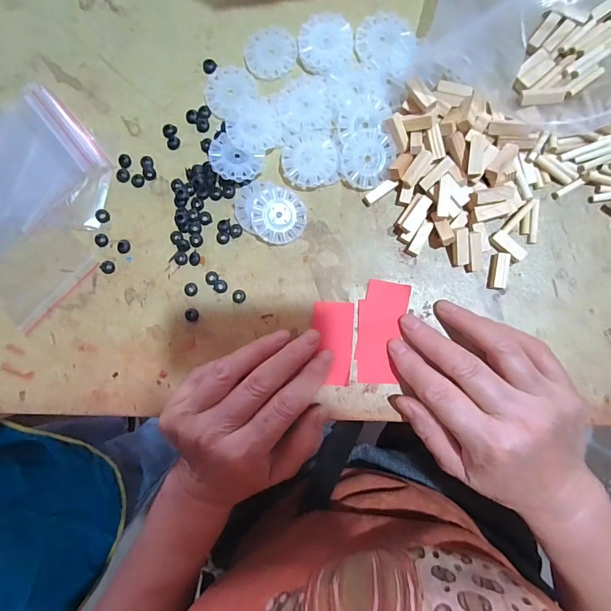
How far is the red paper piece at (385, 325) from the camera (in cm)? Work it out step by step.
Endpoints: (386, 281), (371, 384)
Physical span: about 7.5 cm
Span in pixels = sqrt((386 - 371)^2 + (384 - 281)^2) = 104 px
Focal length: about 370 px
Depth = focal length * physical span / span in pixels = 370 * 7.5 / 104 = 26.7 cm
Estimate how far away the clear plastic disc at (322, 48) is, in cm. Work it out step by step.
Endpoints: (323, 13), (323, 75)
Physical span: about 4.6 cm
Span in pixels = 75 - 13 = 62 px
Depth = focal length * physical span / span in pixels = 370 * 4.6 / 62 = 27.5 cm
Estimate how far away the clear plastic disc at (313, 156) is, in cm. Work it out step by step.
Endpoints: (280, 160), (338, 160)
Physical span: about 4.1 cm
Span in pixels = 338 - 280 = 58 px
Depth = focal length * physical span / span in pixels = 370 * 4.1 / 58 = 26.2 cm
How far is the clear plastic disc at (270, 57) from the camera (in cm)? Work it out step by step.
Endpoints: (244, 54), (297, 54)
Physical span: about 4.0 cm
Span in pixels = 297 - 244 = 53 px
Depth = focal length * physical span / span in pixels = 370 * 4.0 / 53 = 27.9 cm
